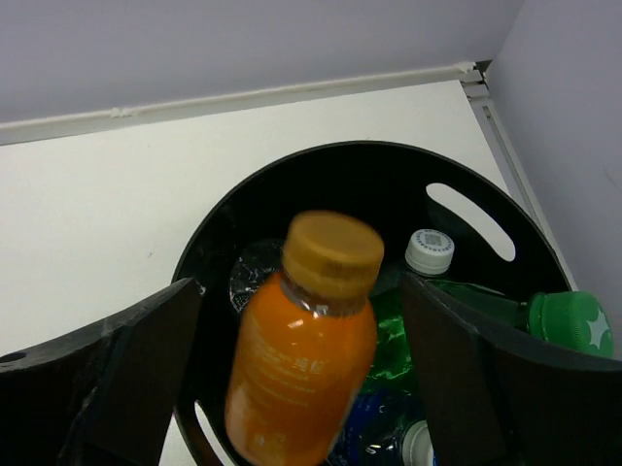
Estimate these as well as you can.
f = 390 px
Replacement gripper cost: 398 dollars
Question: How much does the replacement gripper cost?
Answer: 398 dollars

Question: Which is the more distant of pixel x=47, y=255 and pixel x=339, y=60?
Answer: pixel x=339, y=60

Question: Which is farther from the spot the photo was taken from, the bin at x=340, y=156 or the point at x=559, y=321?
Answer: the bin

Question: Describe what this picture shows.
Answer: A dark gripper is positioned around an orange bottle in a black bin that holds other bottles and sits on a white surface.

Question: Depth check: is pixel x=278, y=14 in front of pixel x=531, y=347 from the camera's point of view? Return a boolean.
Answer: false

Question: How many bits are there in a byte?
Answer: Eight bits

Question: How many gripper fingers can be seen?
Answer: Two

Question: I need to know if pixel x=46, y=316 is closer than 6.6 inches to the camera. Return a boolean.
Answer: false

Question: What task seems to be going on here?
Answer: A bottle is being picked up from or placed into a bin.

